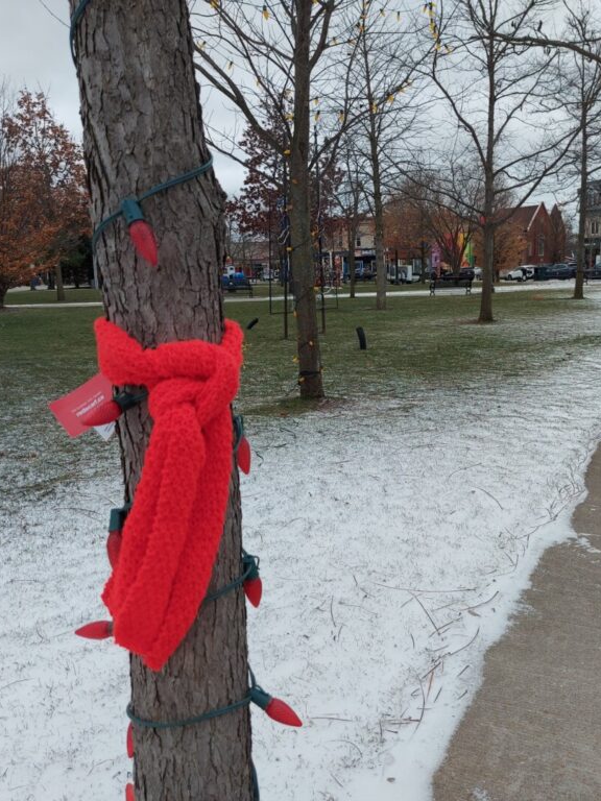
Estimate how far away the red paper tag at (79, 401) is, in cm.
143.3
